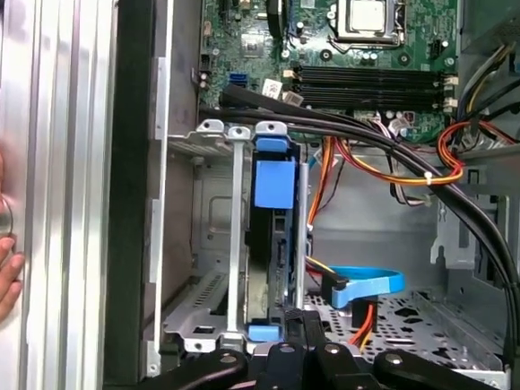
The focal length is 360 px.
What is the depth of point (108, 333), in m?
0.179
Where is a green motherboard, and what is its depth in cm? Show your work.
Location: (240, 47)
Opposite edges: (203, 35), (457, 35)
Apparent size = 457 - 203 = 254 px
Real size ≈ 24.3 cm
Distance = focal length × real size / apparent size = 360 × 24.3 / 254 = 34.4 cm
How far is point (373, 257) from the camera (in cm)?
35.0
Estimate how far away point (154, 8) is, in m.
0.185
